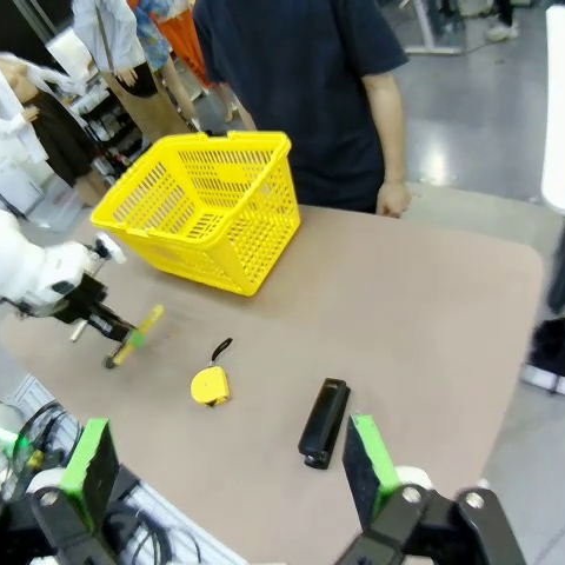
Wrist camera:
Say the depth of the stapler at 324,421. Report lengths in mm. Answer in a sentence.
In this image, the depth of the stapler at 324,421 is roughly 512 millimetres.
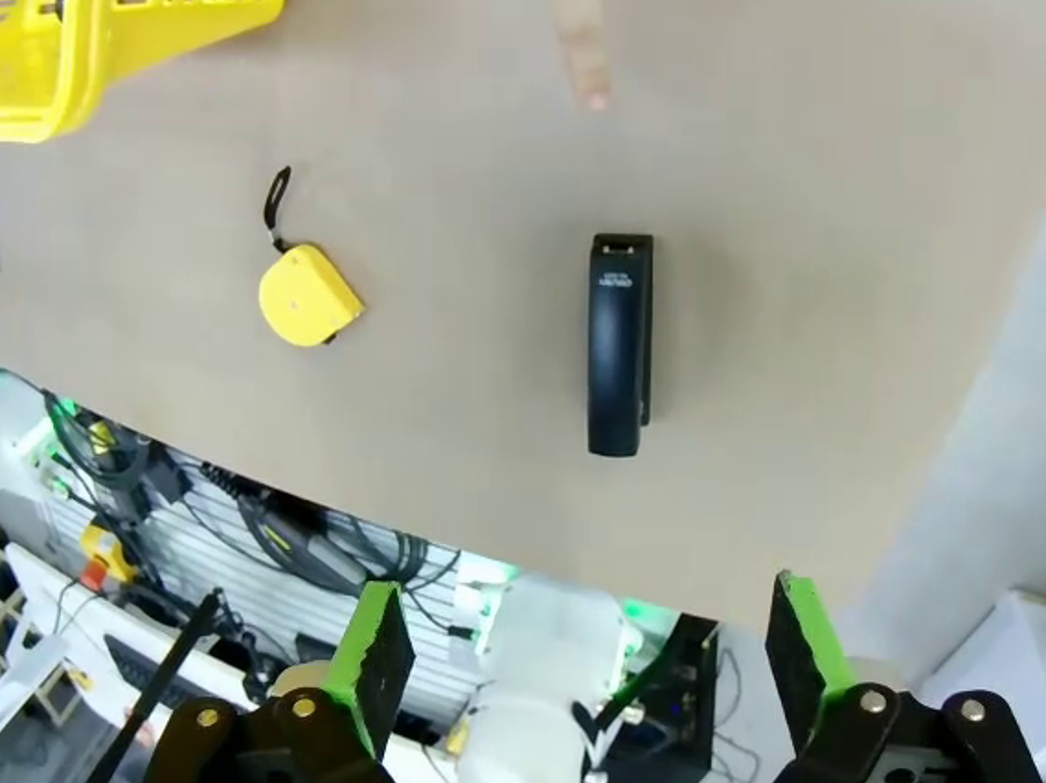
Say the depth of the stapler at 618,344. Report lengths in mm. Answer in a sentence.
In this image, the depth of the stapler at 618,344 is roughly 342 millimetres.
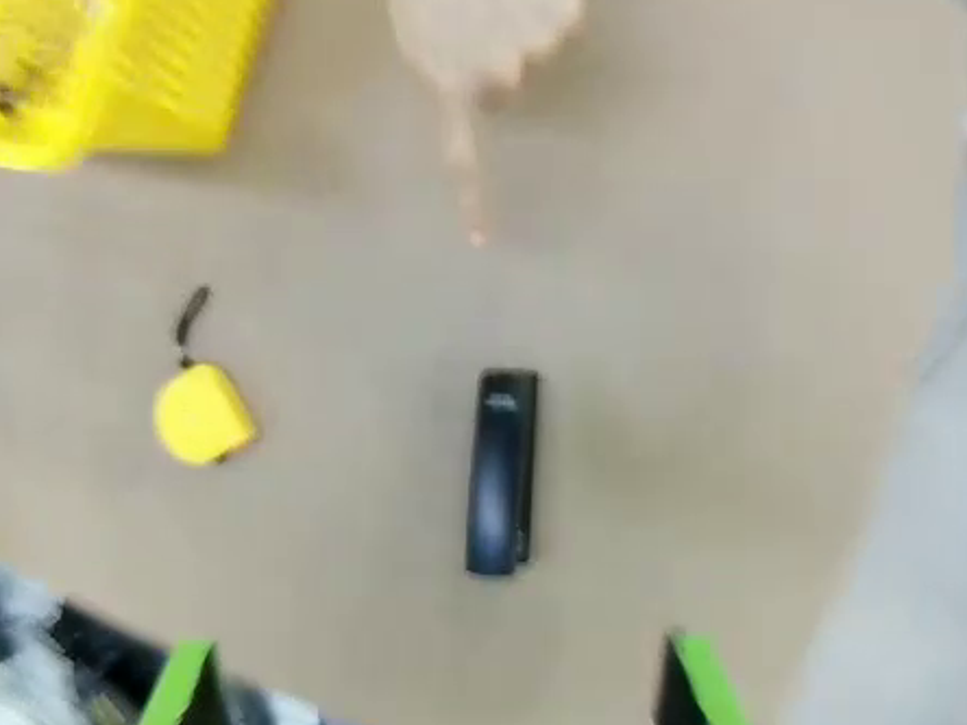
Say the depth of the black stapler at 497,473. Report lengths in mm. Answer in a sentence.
In this image, the depth of the black stapler at 497,473 is roughly 427 millimetres.
